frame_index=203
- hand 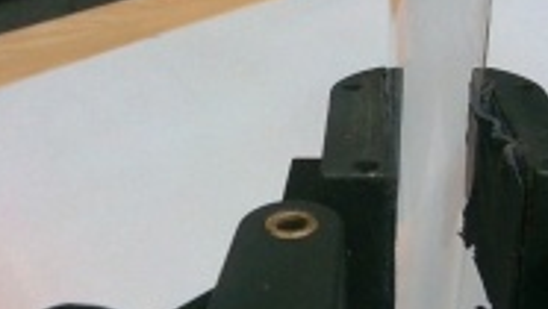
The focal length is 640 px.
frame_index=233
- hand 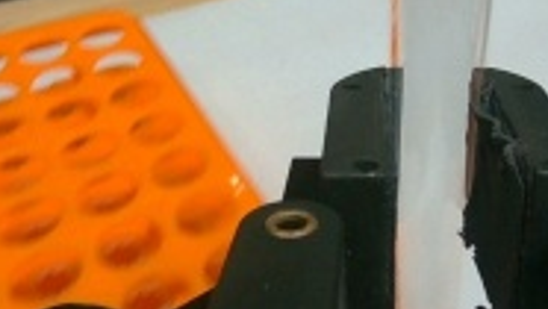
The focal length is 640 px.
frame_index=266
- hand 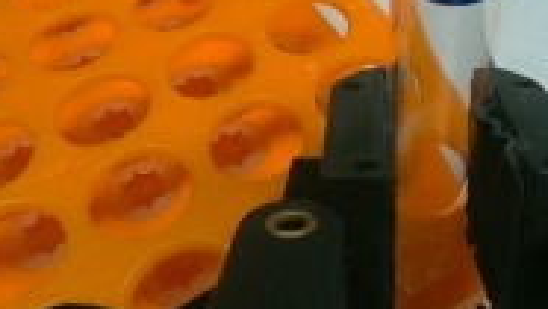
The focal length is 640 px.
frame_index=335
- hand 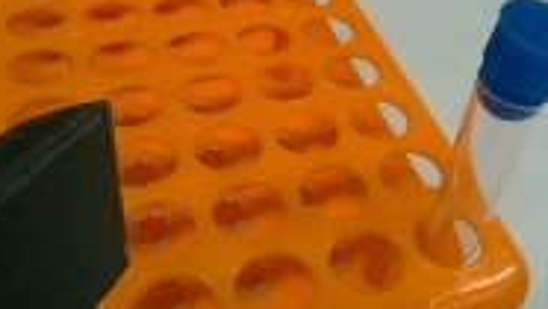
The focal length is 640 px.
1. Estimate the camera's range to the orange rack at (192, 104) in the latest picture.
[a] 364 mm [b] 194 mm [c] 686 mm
b
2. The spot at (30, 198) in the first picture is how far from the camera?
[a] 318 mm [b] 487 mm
a
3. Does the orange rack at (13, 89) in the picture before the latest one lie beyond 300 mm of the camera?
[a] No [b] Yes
a
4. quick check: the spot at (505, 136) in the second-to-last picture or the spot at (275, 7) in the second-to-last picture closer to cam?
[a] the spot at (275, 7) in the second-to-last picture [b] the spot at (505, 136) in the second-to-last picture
b
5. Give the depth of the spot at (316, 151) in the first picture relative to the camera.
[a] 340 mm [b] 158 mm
a
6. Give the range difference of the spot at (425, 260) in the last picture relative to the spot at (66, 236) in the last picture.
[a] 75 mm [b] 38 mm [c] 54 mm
a
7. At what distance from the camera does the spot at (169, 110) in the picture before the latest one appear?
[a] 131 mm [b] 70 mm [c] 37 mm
a
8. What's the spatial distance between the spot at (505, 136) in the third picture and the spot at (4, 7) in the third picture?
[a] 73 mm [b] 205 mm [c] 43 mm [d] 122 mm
d
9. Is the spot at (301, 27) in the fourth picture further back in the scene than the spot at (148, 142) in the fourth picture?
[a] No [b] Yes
b
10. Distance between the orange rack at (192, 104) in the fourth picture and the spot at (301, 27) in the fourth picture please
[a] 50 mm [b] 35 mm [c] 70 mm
a
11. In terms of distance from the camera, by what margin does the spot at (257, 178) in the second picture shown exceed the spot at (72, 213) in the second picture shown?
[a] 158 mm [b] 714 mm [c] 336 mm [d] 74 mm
d
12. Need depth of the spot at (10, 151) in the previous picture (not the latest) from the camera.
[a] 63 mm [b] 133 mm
b
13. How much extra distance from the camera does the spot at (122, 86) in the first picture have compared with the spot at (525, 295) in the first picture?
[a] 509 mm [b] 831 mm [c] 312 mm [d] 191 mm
c
